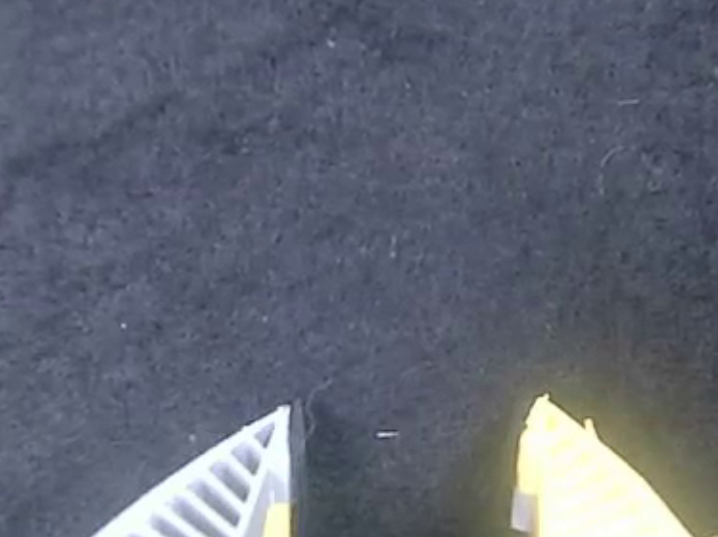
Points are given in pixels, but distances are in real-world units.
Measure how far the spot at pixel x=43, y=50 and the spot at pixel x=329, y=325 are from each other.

approx 5.1 cm

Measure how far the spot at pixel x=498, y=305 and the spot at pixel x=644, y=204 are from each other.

approx 2.6 cm

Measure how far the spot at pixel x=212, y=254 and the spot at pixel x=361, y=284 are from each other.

approx 2.1 cm

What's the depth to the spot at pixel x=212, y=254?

It's about 11.9 cm away.

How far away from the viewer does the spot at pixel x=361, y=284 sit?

About 12.1 cm.

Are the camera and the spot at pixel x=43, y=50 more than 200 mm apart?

no

